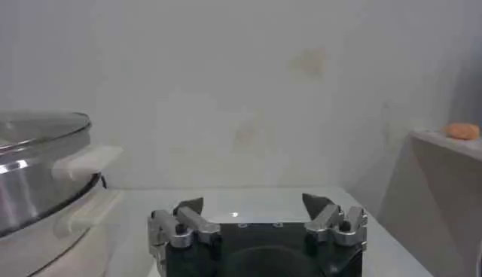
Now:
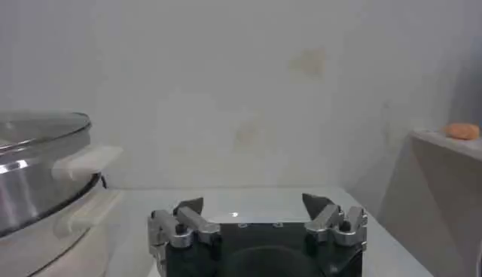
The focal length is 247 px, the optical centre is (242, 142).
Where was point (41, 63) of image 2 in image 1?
out of view
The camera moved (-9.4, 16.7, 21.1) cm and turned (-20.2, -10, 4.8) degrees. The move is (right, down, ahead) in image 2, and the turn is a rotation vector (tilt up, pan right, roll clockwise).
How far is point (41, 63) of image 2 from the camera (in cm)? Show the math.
Match in image 1: out of view, so can't triangulate
Estimated depth: about 44.7 cm
